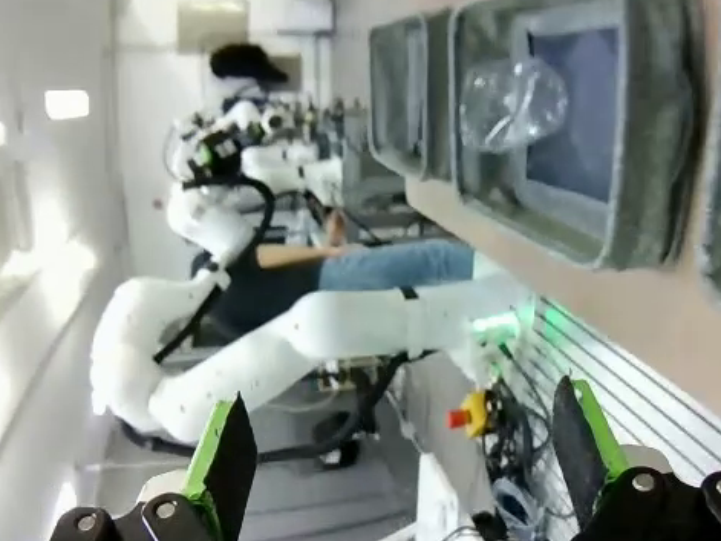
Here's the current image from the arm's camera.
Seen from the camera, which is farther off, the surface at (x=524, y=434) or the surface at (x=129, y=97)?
The surface at (x=129, y=97).
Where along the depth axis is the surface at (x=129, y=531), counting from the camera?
About 9.6 cm.
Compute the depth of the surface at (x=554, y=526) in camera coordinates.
Close to 85.8 cm.
